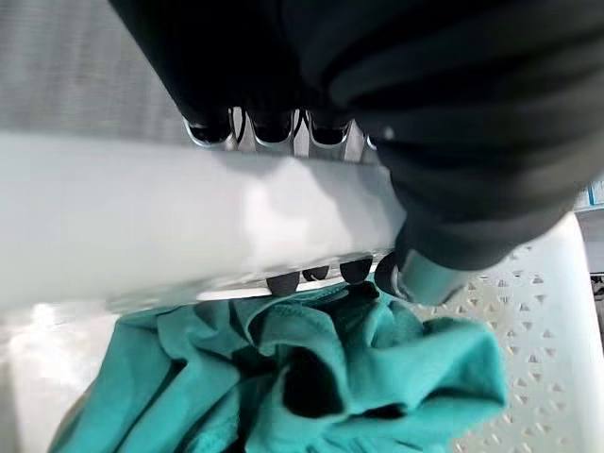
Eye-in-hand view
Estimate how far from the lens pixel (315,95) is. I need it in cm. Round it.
8cm.

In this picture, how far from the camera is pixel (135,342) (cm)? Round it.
12cm.

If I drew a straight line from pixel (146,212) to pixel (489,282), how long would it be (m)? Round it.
0.18m.

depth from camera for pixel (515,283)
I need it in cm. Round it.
16cm.

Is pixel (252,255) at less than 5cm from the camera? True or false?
False.

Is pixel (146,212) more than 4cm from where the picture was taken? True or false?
True.

